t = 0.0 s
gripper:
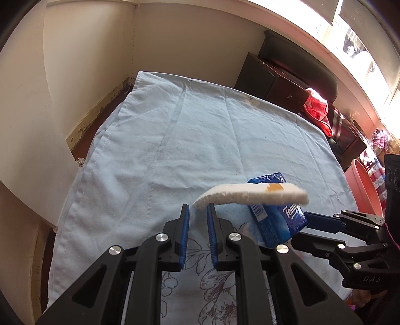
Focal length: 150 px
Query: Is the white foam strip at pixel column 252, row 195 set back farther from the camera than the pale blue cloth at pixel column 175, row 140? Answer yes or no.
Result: No.
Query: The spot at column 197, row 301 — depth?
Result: 3.5 in.
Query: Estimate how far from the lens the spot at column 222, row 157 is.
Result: 7.7 in.
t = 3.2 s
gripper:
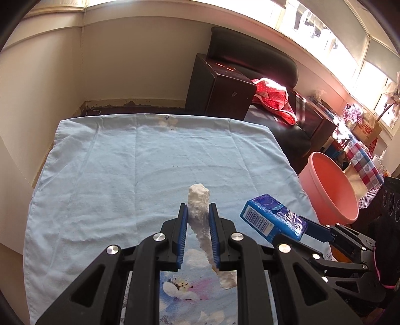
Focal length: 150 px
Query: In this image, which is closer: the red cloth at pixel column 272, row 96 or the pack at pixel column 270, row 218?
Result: The pack.
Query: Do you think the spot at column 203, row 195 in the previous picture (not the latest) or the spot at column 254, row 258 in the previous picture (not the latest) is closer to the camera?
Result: The spot at column 254, row 258 in the previous picture (not the latest).
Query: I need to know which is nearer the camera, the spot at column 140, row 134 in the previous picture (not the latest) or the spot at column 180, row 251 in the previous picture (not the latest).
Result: The spot at column 180, row 251 in the previous picture (not the latest).
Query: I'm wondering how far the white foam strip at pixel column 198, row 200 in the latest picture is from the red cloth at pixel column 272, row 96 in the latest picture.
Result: 39.1 in.
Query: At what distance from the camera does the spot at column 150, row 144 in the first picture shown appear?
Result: 6.9 in.
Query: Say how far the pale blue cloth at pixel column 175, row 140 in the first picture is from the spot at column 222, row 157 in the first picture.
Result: 2.5 in.
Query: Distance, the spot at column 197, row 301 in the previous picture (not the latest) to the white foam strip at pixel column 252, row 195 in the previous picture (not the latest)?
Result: 3.9 in.
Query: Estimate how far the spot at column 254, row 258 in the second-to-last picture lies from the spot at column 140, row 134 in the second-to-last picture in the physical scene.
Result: 7.0 in.
